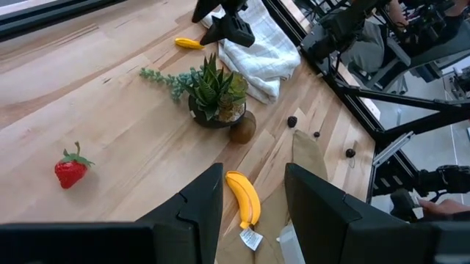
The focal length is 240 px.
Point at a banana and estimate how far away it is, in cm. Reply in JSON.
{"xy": [239, 183], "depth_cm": 40.4}
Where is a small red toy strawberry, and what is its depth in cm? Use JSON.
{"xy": [70, 169], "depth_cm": 27.9}
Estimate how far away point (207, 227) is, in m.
0.070
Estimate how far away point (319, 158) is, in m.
0.587
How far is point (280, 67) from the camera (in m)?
0.575
